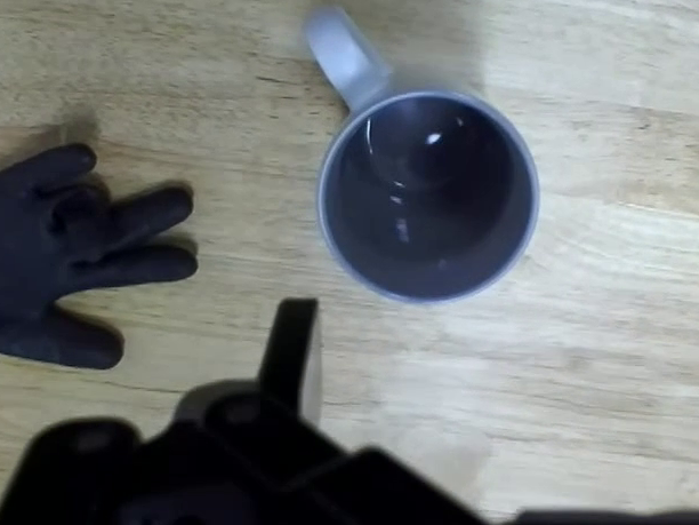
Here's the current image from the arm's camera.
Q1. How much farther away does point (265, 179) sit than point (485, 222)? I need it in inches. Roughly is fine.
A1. My estimate is 3 inches.

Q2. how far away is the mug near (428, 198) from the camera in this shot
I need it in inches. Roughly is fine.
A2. 16 inches, roughly.

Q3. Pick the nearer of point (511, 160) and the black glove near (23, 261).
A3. Point (511, 160), I think.

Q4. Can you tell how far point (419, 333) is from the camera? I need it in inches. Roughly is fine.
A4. That's 19 inches.

